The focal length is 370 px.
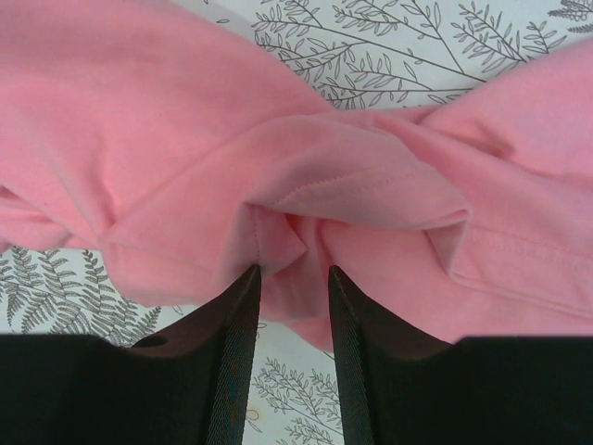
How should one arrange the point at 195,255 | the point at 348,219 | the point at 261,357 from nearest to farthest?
the point at 348,219 < the point at 195,255 < the point at 261,357

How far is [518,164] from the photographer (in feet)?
0.475

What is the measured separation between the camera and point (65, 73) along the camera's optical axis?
15.3cm

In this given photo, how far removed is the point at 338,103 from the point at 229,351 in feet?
0.429

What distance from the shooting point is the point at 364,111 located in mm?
151

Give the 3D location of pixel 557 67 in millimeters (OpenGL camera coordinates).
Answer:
(104, 63, -143)

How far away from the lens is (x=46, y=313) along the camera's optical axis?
241 millimetres

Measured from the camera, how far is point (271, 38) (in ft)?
0.558

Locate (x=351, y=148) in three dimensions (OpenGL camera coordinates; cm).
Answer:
(2.0, 2.9, -13.4)

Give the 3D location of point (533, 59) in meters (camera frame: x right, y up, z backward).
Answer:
(0.100, 0.071, -0.153)

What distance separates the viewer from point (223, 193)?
157 millimetres

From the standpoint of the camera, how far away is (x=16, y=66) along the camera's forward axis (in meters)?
0.152

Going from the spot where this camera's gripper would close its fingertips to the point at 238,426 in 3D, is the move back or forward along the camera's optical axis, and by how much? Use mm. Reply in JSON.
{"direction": "back", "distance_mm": 54}

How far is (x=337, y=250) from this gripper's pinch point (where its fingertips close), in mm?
22

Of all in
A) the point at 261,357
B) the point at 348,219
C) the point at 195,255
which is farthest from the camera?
the point at 261,357

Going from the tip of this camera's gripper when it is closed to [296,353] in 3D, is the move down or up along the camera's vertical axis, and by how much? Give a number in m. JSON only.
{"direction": "down", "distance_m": 0.055}

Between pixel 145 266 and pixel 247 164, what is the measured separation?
0.070m

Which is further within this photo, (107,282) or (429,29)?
(107,282)

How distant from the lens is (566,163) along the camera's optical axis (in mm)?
149

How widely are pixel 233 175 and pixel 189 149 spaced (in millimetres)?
25

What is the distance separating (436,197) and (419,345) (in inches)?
2.91

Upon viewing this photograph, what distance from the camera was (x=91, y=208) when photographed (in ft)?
0.542

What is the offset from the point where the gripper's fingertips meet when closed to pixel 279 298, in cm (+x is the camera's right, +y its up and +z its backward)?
(-0.7, -1.4, -1.6)

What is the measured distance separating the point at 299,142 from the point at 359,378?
0.321 ft

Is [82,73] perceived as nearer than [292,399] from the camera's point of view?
Yes

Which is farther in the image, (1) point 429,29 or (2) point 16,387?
(1) point 429,29

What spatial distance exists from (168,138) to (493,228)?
14.4cm
